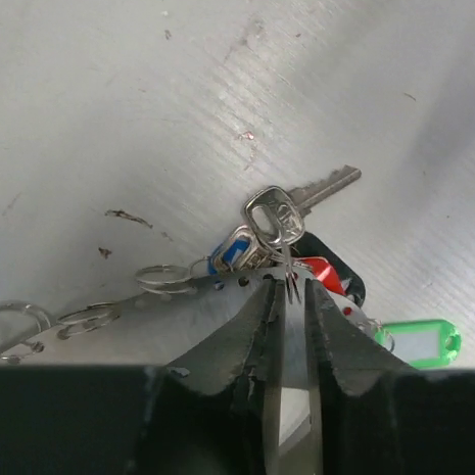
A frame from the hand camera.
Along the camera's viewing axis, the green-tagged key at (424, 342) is twenty-one centimetres out.
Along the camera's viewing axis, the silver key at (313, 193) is nineteen centimetres out.
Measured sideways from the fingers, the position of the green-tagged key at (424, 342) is six centimetres to the right.
